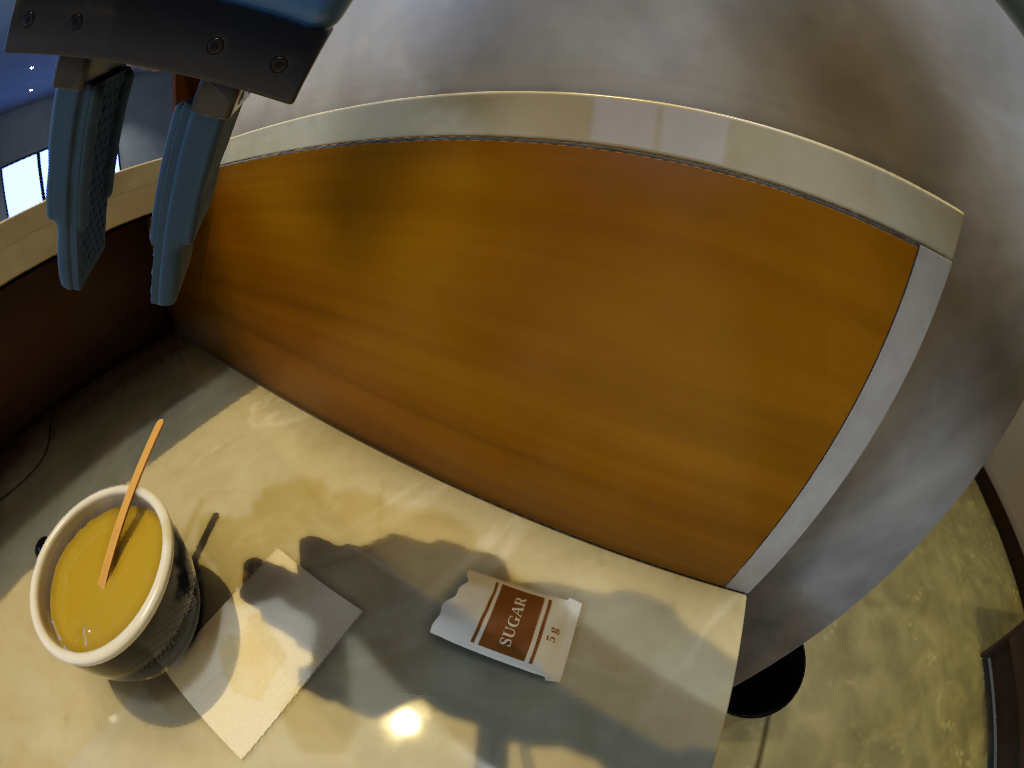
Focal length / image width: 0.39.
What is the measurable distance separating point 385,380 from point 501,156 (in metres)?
0.14

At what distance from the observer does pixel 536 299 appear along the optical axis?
0.16 m

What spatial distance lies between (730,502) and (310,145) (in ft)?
0.89

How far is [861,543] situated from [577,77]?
0.33m

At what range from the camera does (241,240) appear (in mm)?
232

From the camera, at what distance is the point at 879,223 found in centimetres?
8.2

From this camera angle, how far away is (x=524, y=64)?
15.3 cm

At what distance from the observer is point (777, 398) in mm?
129

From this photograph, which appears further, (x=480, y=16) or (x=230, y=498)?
(x=230, y=498)

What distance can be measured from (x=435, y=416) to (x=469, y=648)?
12.4 cm

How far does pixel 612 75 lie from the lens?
0.460ft

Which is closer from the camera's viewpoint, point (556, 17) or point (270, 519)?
point (556, 17)

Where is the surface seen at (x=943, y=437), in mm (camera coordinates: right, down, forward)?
(246, 31, 132)

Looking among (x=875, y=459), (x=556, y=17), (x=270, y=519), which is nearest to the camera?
(x=556, y=17)

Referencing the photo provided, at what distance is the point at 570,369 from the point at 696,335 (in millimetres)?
54

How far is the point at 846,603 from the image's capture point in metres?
0.21

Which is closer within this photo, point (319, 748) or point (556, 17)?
point (319, 748)

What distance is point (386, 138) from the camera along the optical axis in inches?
5.79

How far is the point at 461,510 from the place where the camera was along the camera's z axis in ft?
0.76

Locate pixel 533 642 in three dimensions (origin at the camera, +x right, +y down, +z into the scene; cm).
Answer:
(1.0, 12.0, 16.0)

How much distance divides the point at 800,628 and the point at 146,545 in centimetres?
47.3

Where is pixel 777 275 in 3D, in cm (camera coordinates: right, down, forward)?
(8.7, -3.6, 10.9)

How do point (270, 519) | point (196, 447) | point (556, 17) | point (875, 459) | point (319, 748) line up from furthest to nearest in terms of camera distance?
point (196, 447) > point (270, 519) > point (875, 459) > point (556, 17) > point (319, 748)
